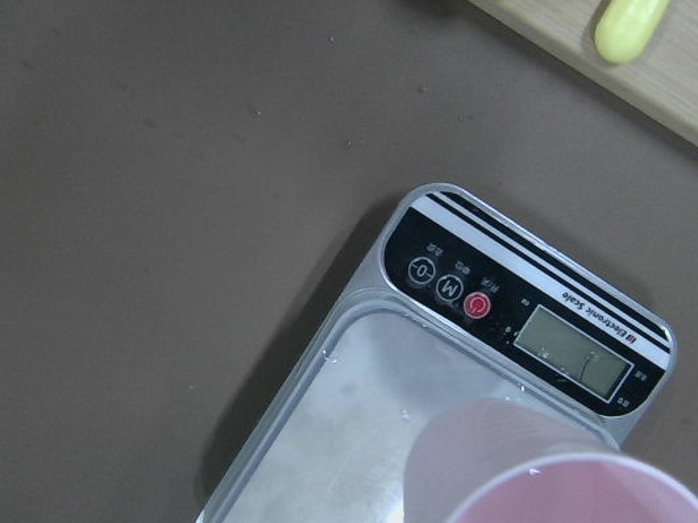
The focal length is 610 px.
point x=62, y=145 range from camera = 268 mm
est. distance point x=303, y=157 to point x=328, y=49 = 48 mm
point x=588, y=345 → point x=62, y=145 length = 247 mm
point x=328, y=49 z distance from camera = 265 mm
